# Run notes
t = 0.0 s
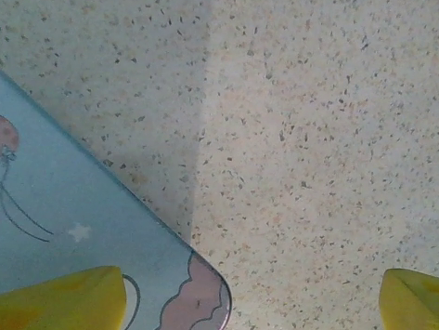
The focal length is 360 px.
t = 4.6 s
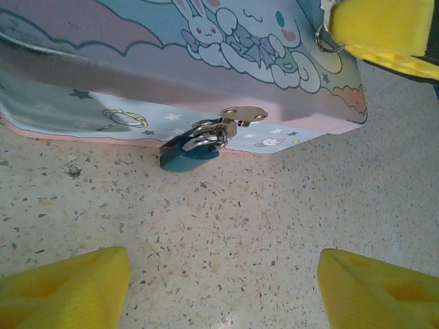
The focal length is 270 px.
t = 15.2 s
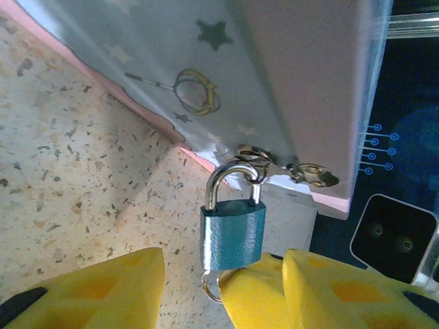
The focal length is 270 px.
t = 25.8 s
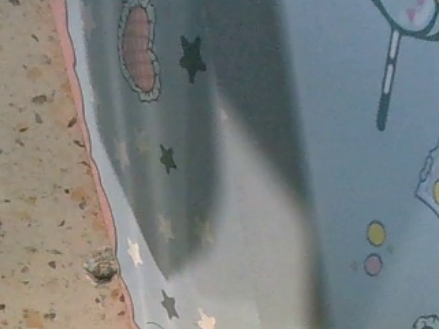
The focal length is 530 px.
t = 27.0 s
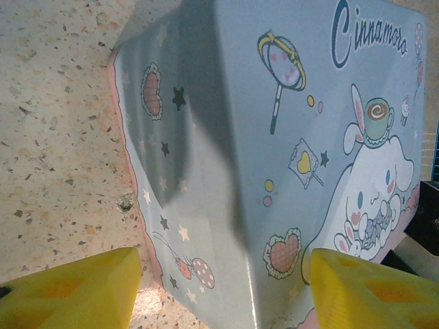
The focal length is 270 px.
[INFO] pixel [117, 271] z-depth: 7.6 centimetres.
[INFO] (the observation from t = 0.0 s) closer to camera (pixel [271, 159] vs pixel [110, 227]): Pixel [110, 227].
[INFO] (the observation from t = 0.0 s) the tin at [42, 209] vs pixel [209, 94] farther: Pixel [209, 94].
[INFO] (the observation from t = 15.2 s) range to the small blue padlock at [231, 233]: 9.6 centimetres.
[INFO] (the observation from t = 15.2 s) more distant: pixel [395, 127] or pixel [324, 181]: Pixel [395, 127].
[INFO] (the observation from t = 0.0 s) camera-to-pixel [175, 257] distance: 12.2 centimetres.
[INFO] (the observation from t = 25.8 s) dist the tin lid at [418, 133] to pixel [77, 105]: 7.5 centimetres.
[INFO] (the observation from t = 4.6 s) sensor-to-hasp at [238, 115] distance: 10.9 centimetres.
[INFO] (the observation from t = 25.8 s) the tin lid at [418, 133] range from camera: 7.3 centimetres.
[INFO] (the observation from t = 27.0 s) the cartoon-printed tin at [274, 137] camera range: 7.2 centimetres.
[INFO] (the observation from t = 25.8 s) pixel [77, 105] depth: 12.0 centimetres.
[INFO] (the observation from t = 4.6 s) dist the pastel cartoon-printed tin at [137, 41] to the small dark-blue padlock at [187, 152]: 6.5 centimetres.
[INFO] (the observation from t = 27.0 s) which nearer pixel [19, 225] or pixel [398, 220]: Pixel [19, 225].
